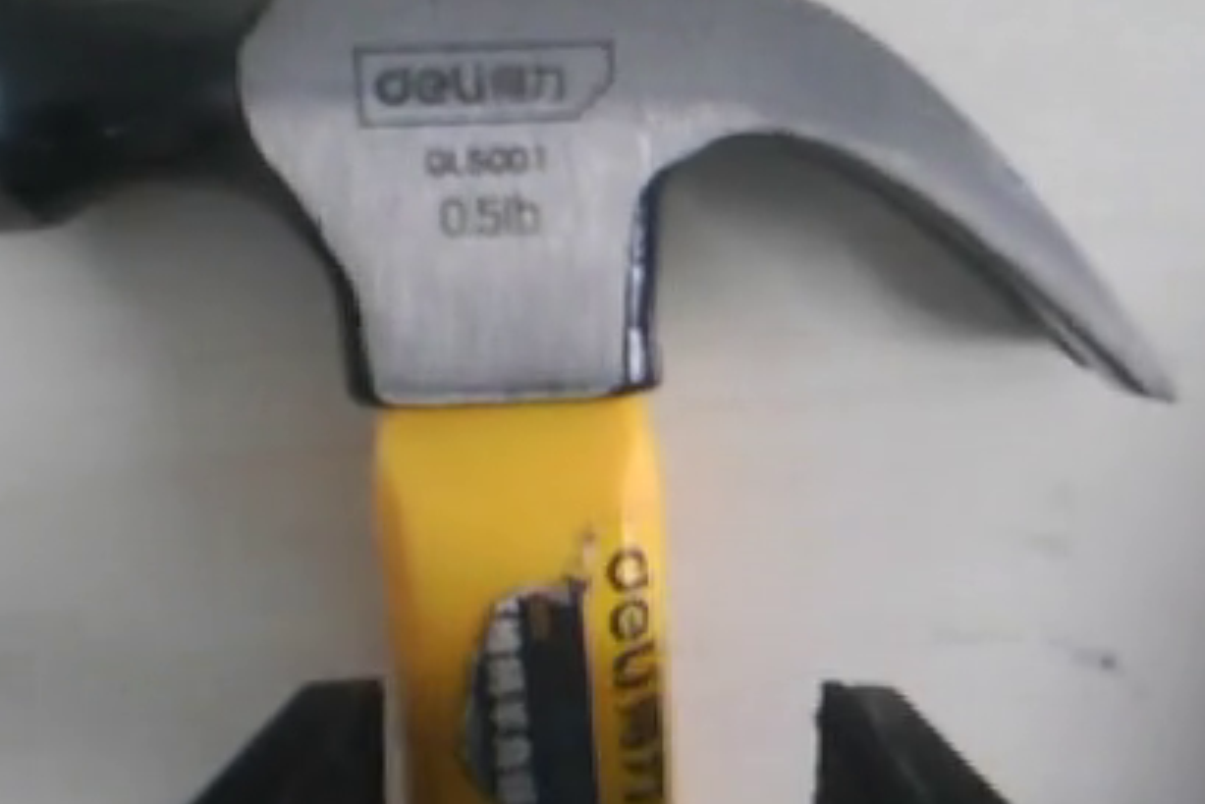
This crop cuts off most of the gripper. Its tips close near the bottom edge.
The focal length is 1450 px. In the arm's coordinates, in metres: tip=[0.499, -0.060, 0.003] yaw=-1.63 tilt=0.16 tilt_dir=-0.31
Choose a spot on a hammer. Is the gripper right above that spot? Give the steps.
Hammer: at (466, 107)
Going straight down, the gripper lands at: (616, 789)
Gap right in the picture ≈ -0.011 m
Gap up in the picture ≈ 0.055 m
Picture right, in the arm's axes = (cos(yaw), sin(yaw)) = (cos(-1.63), sin(-1.63)) = (-0.059, -0.998)
Picture up, in the arm's axes = (-sin(yaw), cos(yaw)) = (0.998, -0.059)
Move = gap right × picture right + gap up × picture up = -0.011 × (-0.059, -0.998) + 0.055 × (0.998, -0.059) = (0.056, 0.008) m
Goal = tip + move = (0.499, -0.060) + (0.056, 0.008) = (0.555, -0.052) m
Distance to move = √(0.056² + 0.008²) = 0.057 m
Lined up (within 0.02 m)? 0.057 ≥ 0.02, so no
